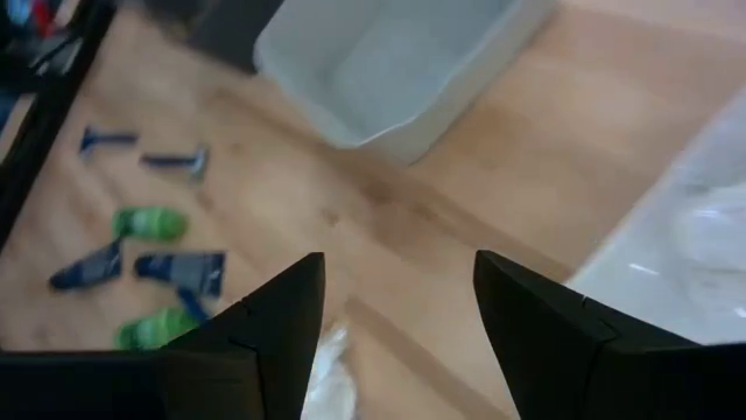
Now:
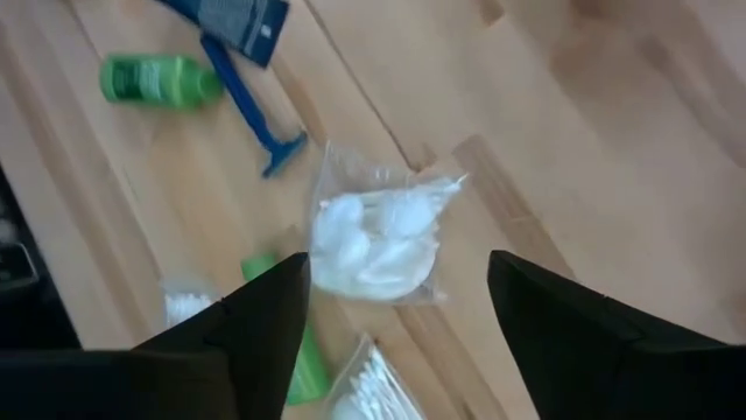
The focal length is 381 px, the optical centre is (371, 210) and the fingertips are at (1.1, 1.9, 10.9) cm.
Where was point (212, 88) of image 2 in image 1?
[187, 321]
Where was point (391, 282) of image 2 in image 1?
out of view
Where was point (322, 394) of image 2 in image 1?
out of view
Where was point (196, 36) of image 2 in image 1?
[173, 292]
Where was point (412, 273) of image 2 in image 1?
[338, 409]
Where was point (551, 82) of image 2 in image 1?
[379, 247]
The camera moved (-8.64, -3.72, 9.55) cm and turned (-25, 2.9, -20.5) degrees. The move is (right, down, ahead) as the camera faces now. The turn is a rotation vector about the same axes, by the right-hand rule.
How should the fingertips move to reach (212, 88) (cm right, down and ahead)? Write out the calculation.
In image 1: (187, 321)
Lens distortion: small
With the camera's turn undone = (187, 321) rotated by (25, -2.9, 20.5) degrees = (163, 78)
Shift in x = 163 - 212 = -49 px
Pixels from centre = 163 - 371 = -208 px
Depth = (focal length * move right - pixels from centre * move ahead) / shift = (381 * (-8.64) - (-208) * 9.55) / (-49) = (-3291.84 - (-1986.4)) / (-49) = -1305.44 / (-49) = 26.6 cm
Right of the camera: about -11.2 cm
Down from the camera: about -8.6 cm
Offset = (right, down, depth) - fingertips = (-11.2, -8.6, 26.6) - (1.1, 1.9, 10.9) = (-12.3, -10.5, 15.7) cm
Between the fingers? no
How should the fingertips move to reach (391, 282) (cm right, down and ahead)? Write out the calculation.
In image 1: out of view, so can't triangulate
Depth by eye: about 20.6 cm
Right of the camera = (x - centre x) * depth / focal length = (391 - 371) * 20.6 / 381 = 1.1 cm
Down from the camera = (y - centre y) * depth / focal length = (282 - 210) * 20.6 / 381 = 3.9 cm
Offset = (right, down, depth) - fingertips = (1.1, 3.9, 20.6) - (1.1, 1.9, 10.9) = (0.0, 2.0, 9.7) cm
Between the fingers? no
